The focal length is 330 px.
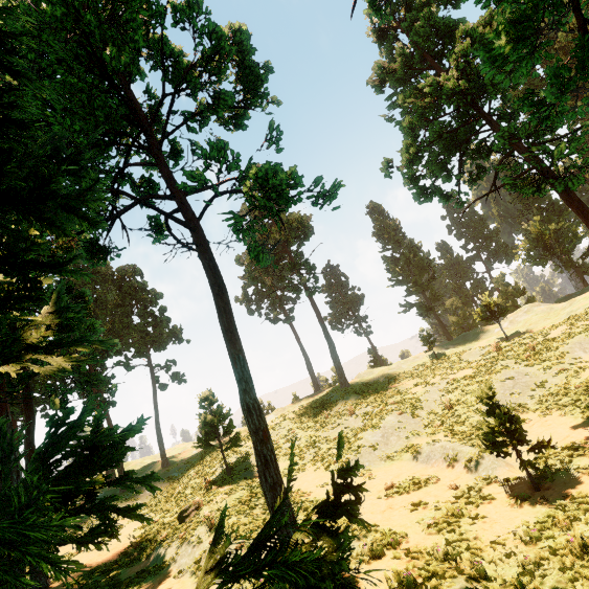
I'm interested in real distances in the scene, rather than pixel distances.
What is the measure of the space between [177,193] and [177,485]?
88.6 ft

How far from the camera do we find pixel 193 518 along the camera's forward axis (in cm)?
1662

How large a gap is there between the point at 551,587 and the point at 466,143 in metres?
17.4

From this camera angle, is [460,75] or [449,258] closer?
[460,75]

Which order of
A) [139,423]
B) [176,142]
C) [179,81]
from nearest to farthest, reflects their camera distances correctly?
[139,423]
[179,81]
[176,142]

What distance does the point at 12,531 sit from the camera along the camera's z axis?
109 centimetres

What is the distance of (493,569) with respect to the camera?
8.22 m

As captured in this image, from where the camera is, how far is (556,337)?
2434 centimetres

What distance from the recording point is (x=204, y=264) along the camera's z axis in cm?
997

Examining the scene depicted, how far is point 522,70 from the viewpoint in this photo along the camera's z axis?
23.2 feet

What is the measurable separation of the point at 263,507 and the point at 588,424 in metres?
14.5

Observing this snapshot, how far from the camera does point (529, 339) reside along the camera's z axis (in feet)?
87.8

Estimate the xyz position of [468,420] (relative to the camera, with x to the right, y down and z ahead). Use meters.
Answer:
(9.80, 7.12, 18.77)

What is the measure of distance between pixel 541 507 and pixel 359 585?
20.0 feet

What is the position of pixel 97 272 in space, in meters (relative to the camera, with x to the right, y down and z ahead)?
(-28.76, -3.13, 48.79)

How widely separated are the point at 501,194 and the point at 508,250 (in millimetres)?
20174

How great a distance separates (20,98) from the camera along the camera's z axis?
76.7 inches

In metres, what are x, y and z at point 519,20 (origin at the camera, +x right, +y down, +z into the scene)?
(3.52, -4.28, 5.41)

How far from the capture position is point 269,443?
8.95 metres

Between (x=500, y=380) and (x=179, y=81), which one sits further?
(x=500, y=380)

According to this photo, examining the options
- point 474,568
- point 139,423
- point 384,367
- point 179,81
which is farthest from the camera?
point 384,367

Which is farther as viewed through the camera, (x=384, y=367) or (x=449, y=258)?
(x=449, y=258)

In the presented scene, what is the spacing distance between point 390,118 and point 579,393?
55.3 ft
